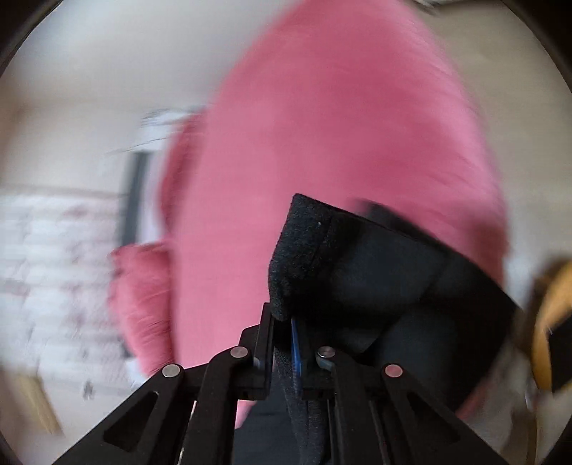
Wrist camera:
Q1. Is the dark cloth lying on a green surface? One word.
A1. No

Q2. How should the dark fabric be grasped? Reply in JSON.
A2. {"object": "dark fabric", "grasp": "pinch a raised fold between the fingers", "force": "gentle but firm", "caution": "lift slowly so it doesn't slip or snag"}

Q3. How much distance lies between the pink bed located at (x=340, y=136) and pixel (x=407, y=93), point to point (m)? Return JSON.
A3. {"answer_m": 0.103}

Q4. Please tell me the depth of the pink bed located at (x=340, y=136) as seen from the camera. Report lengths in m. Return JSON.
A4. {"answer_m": 0.243}

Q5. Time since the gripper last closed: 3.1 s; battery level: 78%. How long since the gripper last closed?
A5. 3.1 s

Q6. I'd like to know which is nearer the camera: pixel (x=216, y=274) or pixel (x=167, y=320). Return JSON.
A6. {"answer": "pixel (x=216, y=274)"}

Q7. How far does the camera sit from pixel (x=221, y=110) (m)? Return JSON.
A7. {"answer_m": 0.669}

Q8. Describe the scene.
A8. The view is tilted and blurry, looking past dark gripper fingers at a piece of crumpled dark fabric. Behind it is a wide pink or red covered surface that looks like a bed, with pale, out-of-focus areas on either side.

